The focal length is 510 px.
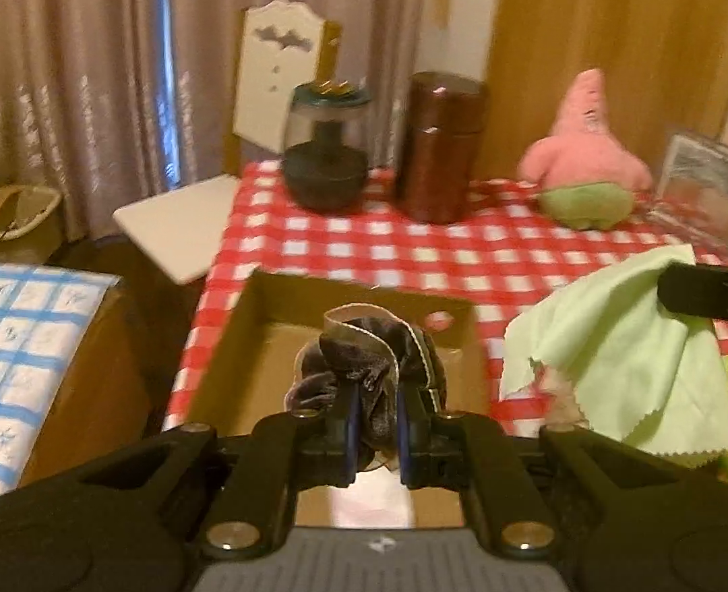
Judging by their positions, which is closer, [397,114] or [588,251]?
[588,251]

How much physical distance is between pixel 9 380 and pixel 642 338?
2.972 feet

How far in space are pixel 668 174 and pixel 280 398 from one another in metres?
0.690

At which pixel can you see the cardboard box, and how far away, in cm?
(233, 355), 42.2 cm

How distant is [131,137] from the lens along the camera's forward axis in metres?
1.573

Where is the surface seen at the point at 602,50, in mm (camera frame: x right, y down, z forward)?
(382, -389, 671)

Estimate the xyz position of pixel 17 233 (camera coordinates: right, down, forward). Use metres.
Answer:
(-1.177, -0.193, 1.404)

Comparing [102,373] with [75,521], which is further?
[102,373]

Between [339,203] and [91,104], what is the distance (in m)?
1.354

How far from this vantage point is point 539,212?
0.735 meters

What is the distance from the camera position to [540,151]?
0.669 metres

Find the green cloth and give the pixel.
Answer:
(631, 362)

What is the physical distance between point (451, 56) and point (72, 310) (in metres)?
0.903

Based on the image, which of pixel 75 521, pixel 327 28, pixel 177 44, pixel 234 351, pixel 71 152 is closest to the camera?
pixel 75 521

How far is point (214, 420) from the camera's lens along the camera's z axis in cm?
37.3

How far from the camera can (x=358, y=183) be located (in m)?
0.669

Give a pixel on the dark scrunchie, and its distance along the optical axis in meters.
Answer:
(361,375), 0.151 meters

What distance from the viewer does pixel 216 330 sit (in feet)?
1.589

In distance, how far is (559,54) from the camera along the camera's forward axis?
678 mm

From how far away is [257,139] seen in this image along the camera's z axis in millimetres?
1311
